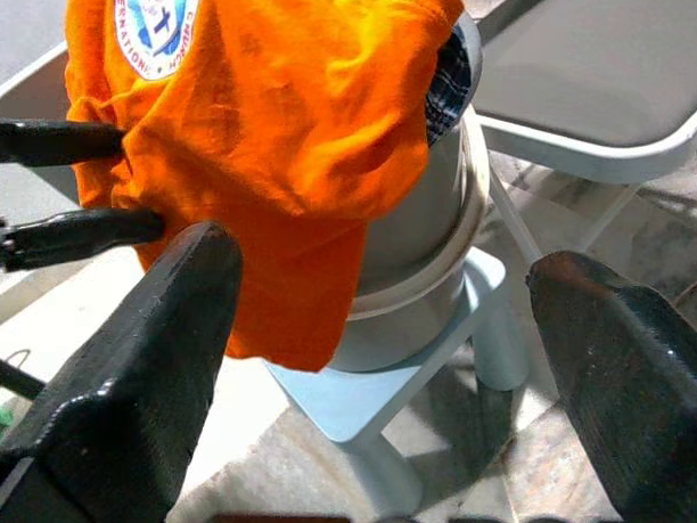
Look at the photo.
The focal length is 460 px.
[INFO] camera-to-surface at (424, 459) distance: 30 in
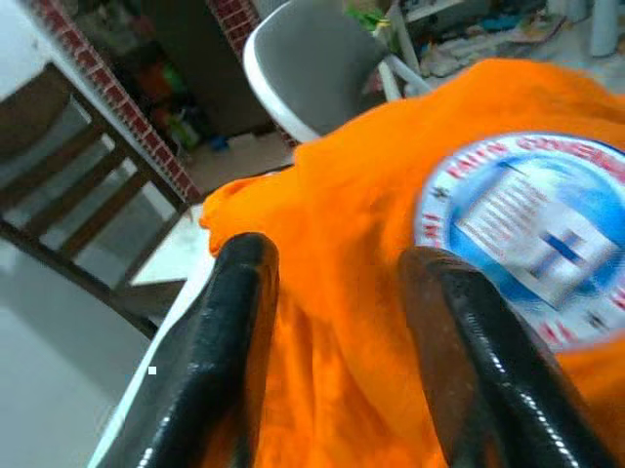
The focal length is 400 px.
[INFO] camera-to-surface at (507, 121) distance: 7 in
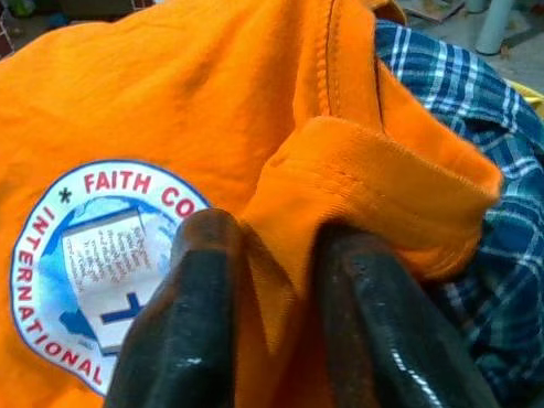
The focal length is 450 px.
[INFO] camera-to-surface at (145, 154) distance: 5 in
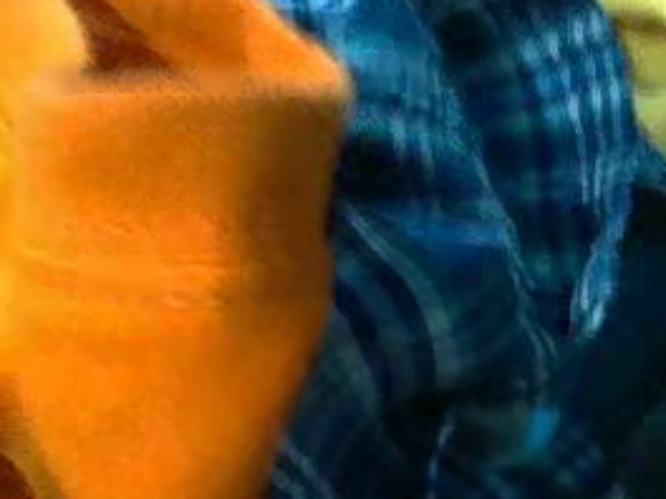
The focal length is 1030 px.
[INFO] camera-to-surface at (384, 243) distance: 6 in
